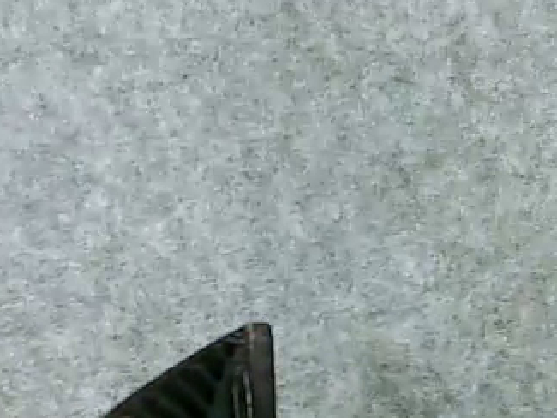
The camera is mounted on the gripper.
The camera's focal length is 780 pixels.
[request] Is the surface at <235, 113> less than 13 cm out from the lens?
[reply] no
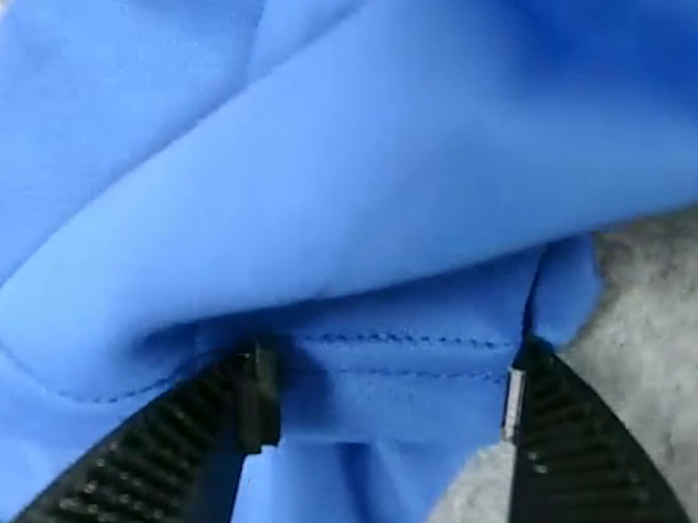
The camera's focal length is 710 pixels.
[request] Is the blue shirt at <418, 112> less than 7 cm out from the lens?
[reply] no
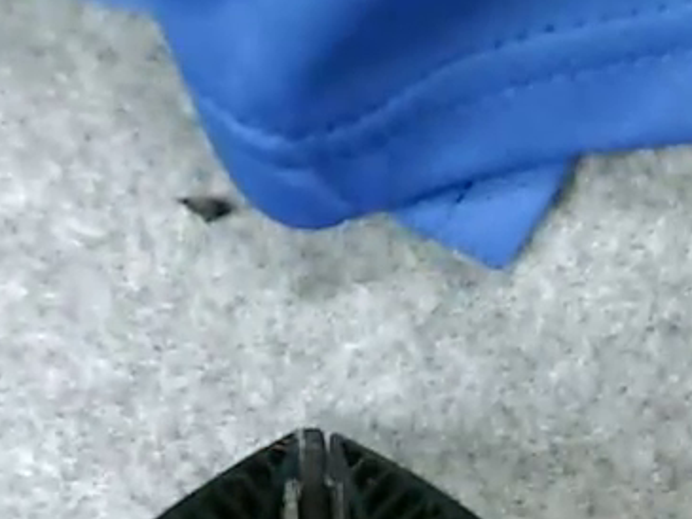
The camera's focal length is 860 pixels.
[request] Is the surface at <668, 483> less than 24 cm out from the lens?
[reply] yes
